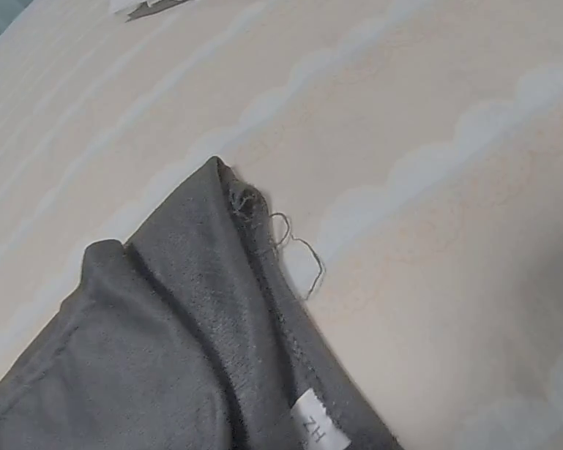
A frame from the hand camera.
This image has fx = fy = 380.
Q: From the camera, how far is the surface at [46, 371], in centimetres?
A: Somewhere near 13.5 cm.
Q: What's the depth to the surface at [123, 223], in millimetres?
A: Estimated at 170 mm.
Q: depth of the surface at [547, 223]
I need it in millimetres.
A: Its depth is about 98 mm.
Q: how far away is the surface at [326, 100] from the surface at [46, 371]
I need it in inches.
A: 6.4 in
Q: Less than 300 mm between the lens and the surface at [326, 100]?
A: Yes.
